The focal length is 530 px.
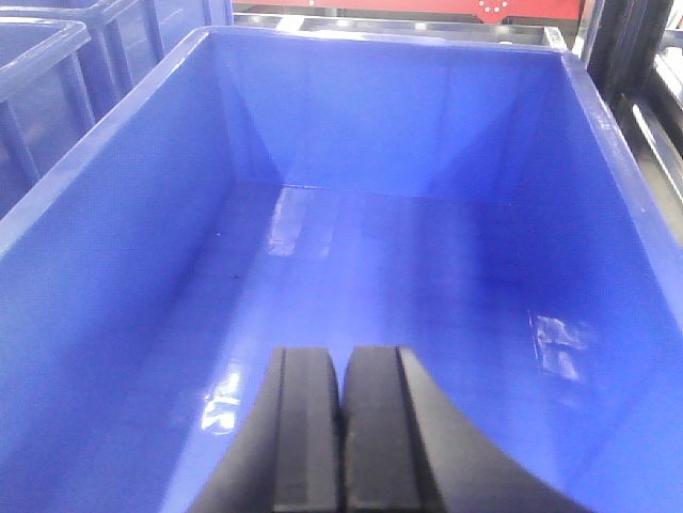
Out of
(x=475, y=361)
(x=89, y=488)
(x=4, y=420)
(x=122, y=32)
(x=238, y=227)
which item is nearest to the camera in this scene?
(x=4, y=420)

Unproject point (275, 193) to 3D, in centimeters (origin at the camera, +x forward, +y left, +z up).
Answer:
(58.4, 7.4, 5.1)

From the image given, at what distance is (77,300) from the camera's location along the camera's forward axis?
12.86 inches

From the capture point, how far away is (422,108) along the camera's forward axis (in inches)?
20.53

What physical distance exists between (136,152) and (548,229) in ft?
1.08

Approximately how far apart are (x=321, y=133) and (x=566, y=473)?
374 mm

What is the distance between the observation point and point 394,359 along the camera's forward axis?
4.15 inches

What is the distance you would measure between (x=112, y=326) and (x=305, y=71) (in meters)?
0.30

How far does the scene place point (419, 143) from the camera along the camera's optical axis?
1.785 feet

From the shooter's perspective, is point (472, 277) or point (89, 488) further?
point (472, 277)

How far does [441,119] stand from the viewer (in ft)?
1.73

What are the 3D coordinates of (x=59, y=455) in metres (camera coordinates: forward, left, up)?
(0.321, 0.171, -0.130)

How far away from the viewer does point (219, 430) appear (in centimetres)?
36.6

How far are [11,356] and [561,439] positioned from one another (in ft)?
1.09

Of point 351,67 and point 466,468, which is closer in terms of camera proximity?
point 466,468

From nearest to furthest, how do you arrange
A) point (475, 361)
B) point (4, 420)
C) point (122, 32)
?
point (4, 420)
point (475, 361)
point (122, 32)

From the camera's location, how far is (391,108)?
52.6cm

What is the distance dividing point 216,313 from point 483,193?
306 millimetres

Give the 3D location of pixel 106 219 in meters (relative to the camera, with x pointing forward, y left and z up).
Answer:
(0.352, 0.157, 0.013)

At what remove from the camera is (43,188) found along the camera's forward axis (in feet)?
1.00

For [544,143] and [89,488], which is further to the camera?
[544,143]

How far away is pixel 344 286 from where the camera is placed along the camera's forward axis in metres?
0.47

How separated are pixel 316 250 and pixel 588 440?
281 mm
